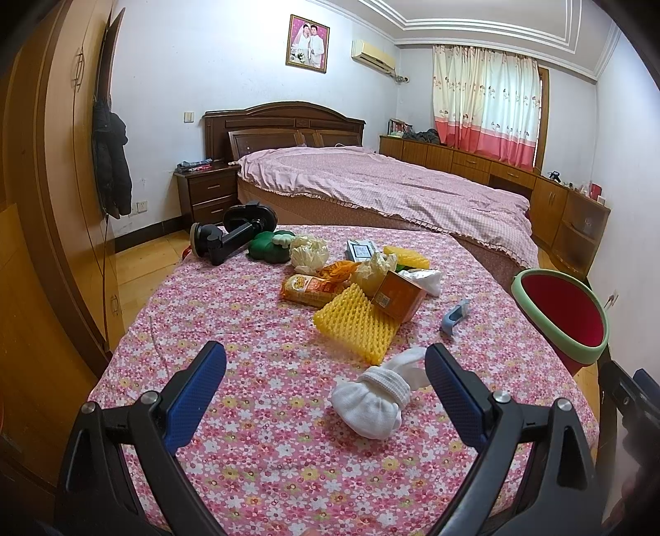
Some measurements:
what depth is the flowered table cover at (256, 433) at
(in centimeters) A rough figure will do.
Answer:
17 centimetres
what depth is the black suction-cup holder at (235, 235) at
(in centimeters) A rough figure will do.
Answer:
41 centimetres
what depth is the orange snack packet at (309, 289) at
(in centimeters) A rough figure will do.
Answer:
31 centimetres
